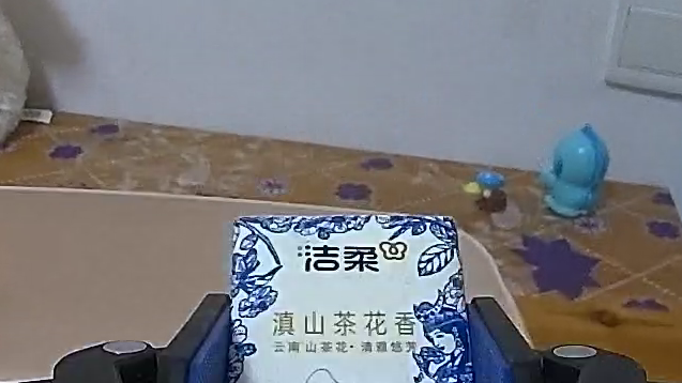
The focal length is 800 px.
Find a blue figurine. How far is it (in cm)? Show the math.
Position in the image: (574, 175)
Opposite edges: (559, 214), (590, 125)
Span in the image = √((590 - 559)² + (214 - 125)²) = 94 px
Physical span ≈ 7.4 cm
Depth = focal length × physical span / span in the image = 800 × 7.4 / 94 = 63.0 cm
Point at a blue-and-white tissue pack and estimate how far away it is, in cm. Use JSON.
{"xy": [348, 373], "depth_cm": 12.6}
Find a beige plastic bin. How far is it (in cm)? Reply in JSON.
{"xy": [3, 277], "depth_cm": 36.4}
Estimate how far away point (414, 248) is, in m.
0.14
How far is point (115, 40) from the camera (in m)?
0.69
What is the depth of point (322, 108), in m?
0.69
